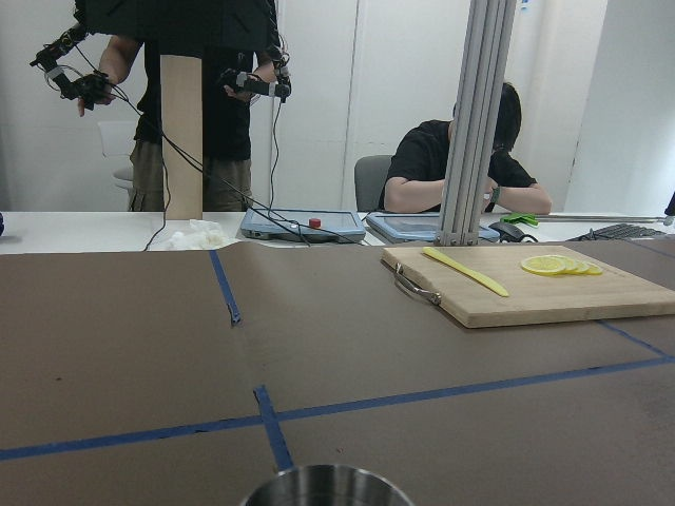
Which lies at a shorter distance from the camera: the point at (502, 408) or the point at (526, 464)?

the point at (526, 464)

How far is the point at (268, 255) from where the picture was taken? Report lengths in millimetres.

about 701 millimetres

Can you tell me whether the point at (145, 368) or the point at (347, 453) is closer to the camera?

the point at (347, 453)

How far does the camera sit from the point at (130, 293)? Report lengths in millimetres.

about 535 millimetres

